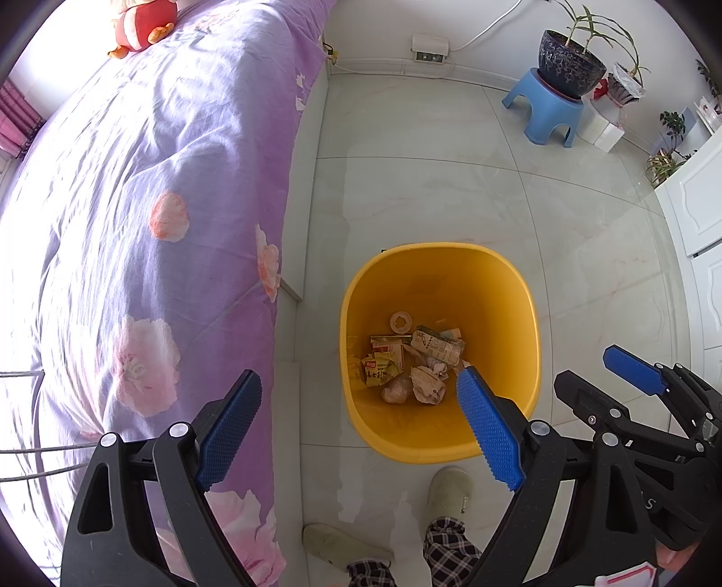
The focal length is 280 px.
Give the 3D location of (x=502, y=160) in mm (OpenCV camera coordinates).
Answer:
(474, -454, 751)

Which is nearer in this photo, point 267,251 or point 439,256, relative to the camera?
point 267,251

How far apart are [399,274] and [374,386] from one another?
19.8 centimetres

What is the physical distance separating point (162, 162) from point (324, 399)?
1.831ft

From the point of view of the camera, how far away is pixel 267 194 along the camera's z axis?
0.869ft

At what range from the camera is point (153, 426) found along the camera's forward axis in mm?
149

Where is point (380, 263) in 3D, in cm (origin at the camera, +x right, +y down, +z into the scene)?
(2.1, -3.4, 28.0)

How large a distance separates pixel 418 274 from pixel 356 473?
19.60 inches

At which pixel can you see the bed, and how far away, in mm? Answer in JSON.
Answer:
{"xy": [136, 203], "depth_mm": 180}

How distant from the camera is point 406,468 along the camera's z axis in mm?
555

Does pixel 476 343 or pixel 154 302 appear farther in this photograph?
pixel 476 343

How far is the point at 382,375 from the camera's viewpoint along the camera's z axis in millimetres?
403

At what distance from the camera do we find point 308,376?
0.616 m

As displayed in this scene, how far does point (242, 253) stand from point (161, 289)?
79 mm

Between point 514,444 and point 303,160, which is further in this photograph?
point 303,160

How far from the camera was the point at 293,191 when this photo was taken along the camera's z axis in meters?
0.552

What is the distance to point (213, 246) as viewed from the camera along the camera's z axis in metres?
0.204

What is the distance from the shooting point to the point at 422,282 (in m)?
0.373
